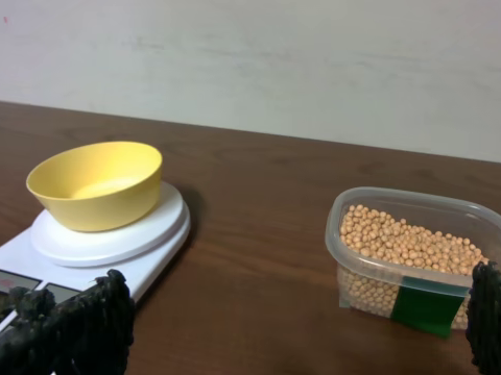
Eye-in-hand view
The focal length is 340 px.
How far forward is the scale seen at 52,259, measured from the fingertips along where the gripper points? 173 millimetres.
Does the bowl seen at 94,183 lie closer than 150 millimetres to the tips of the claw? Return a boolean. False
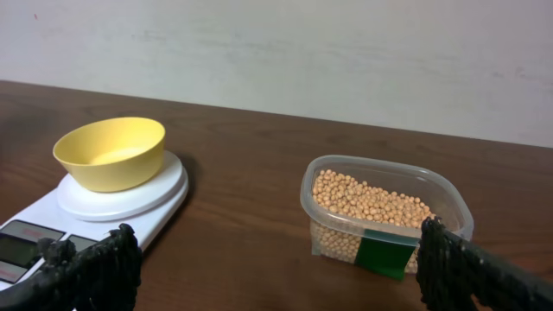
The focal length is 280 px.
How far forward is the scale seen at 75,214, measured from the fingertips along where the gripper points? 173 millimetres.
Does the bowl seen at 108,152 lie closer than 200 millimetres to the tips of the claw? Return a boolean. False
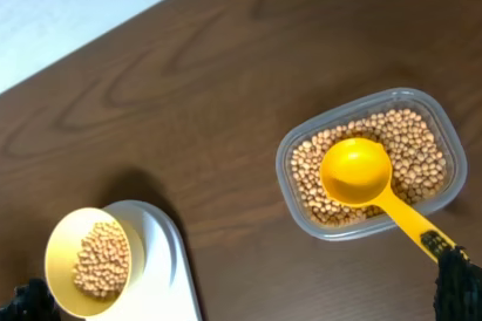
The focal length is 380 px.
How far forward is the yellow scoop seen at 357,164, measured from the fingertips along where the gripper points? 265 millimetres.
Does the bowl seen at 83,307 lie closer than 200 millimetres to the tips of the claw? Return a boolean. False
